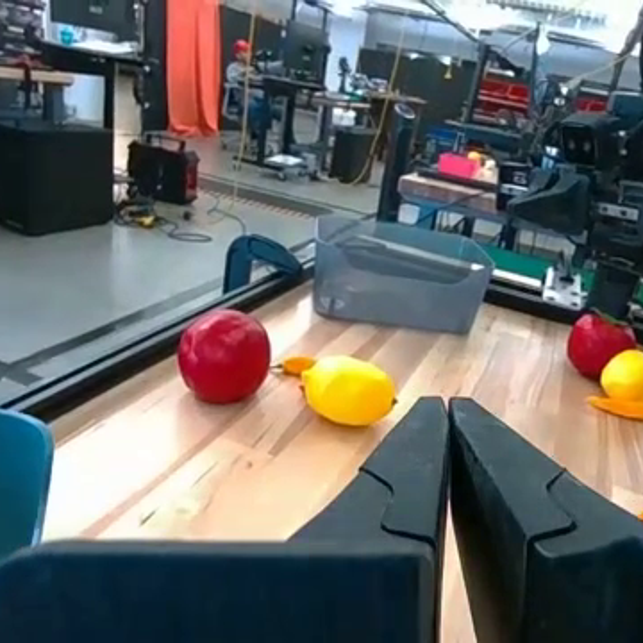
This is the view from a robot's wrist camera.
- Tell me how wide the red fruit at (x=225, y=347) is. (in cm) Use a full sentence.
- The red fruit at (x=225, y=347) is approximately 6.3 cm in width.
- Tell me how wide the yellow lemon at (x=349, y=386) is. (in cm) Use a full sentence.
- The yellow lemon at (x=349, y=386) is approximately 6.6 cm in width.
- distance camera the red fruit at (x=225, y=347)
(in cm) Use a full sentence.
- The distance between the lens and the red fruit at (x=225, y=347) is 41.4 cm.
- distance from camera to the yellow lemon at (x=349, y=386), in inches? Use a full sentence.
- Looking through the camera, the yellow lemon at (x=349, y=386) is about 16.2 in away.
